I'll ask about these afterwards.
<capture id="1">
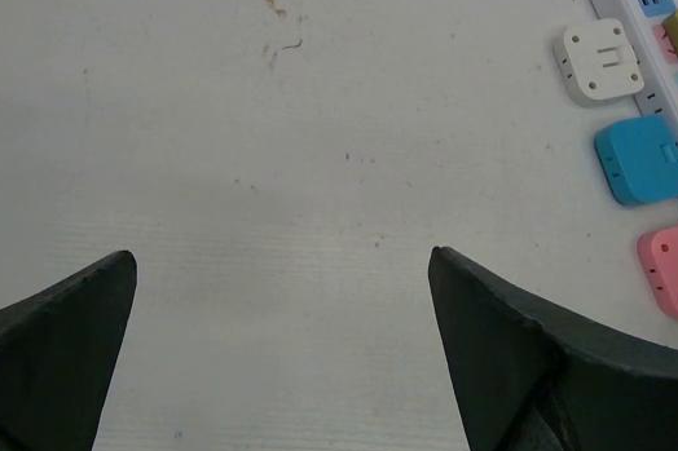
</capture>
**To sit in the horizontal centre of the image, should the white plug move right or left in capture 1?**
left

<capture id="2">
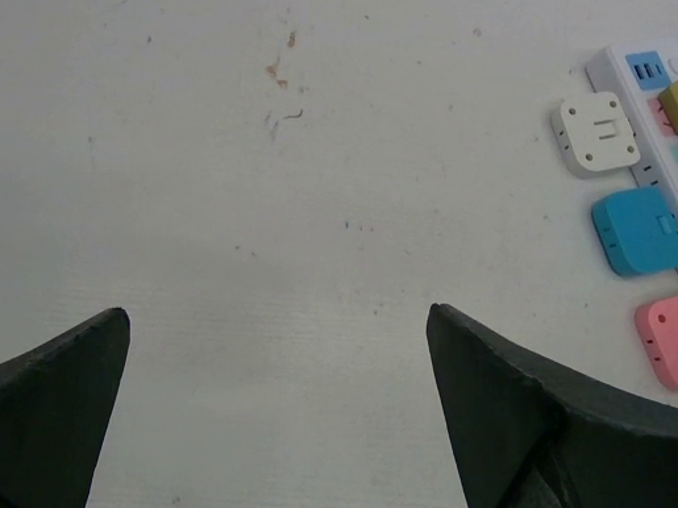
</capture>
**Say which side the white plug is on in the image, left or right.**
right

